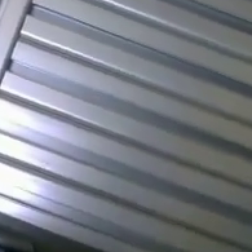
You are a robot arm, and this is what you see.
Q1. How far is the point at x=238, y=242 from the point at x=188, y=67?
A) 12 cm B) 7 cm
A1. A

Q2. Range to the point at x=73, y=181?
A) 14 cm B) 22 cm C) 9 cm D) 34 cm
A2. D

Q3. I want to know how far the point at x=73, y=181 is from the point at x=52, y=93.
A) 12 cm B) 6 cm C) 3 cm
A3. B

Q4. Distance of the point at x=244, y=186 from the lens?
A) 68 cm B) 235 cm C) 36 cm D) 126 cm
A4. C

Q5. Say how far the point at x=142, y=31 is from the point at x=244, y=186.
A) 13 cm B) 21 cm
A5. A

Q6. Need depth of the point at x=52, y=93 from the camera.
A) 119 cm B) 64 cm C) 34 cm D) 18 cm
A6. C

